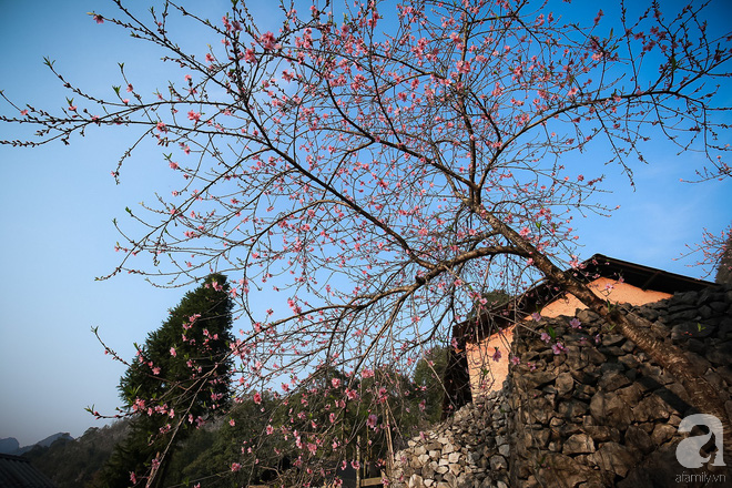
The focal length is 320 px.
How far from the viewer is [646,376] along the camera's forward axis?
13.9 ft

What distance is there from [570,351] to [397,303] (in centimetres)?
299

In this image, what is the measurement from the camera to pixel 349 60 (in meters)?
3.66

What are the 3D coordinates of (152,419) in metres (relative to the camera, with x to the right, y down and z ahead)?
(-8.36, 6.88, 12.37)

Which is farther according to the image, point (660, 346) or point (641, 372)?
point (641, 372)

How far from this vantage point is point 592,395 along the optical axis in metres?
4.46

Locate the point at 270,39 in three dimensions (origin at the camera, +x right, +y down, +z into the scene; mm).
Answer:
(-829, -1768, 2730)

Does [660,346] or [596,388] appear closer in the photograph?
[660,346]

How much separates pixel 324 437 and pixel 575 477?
3.24 meters

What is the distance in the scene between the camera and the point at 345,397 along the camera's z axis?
148 inches

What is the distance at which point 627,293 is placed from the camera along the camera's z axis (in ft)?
28.0

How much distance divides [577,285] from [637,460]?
7.10 ft

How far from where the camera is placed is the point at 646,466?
3.65 metres

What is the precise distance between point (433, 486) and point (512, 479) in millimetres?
1903

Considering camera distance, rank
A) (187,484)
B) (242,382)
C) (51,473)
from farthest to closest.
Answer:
(51,473), (242,382), (187,484)

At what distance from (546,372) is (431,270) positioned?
2647mm

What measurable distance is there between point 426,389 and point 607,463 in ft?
7.48

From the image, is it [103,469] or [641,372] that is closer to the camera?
[641,372]

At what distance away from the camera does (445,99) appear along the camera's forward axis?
13.5 ft

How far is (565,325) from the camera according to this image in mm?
5234

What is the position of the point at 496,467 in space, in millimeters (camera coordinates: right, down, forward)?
(2372, 4067, 5750)

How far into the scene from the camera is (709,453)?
3256mm

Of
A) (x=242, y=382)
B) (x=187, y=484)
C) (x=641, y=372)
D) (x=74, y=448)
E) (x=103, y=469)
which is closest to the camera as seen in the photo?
(x=187, y=484)
